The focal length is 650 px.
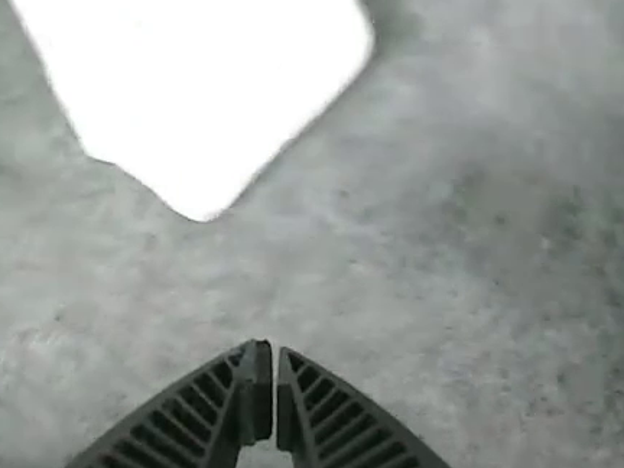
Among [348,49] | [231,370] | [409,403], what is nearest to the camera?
[231,370]

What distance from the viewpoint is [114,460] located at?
94 mm

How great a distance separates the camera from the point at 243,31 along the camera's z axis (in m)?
0.188

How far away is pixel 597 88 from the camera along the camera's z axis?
7.67 inches

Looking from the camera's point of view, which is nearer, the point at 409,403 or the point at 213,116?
the point at 213,116

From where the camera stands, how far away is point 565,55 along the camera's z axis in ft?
0.631

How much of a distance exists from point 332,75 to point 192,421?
11.6cm

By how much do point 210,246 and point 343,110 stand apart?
0.058 meters

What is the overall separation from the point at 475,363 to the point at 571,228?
53 mm

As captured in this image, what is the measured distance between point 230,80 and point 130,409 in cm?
11.2

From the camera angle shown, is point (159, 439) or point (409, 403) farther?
point (409, 403)

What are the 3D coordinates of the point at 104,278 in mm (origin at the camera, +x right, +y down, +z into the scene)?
(-65, 14, 204)

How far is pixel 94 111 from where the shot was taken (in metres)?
0.191

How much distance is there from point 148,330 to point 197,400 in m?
0.100

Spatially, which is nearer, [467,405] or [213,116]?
[213,116]

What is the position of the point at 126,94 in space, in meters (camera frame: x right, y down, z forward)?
(-0.054, -0.040, 0.191)

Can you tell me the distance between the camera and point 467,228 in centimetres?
20.4

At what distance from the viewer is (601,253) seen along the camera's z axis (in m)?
0.207

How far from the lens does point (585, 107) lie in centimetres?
19.6

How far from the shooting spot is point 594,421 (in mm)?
222

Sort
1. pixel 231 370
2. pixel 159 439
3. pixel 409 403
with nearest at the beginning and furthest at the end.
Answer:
1. pixel 159 439
2. pixel 231 370
3. pixel 409 403

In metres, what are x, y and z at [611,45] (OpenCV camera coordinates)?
(0.088, -0.055, 0.192)
